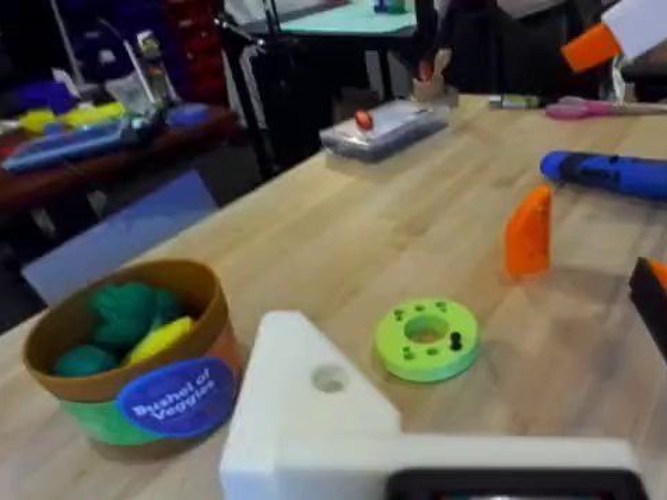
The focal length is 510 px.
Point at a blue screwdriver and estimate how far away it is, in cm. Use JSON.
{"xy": [629, 176], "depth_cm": 58.5}
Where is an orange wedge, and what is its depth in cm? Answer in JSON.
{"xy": [529, 229], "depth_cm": 48.0}
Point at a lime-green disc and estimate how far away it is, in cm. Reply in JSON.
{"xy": [428, 340], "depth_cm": 43.9}
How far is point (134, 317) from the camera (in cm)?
39.4
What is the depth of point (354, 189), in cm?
73.4
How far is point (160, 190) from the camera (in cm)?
163.9
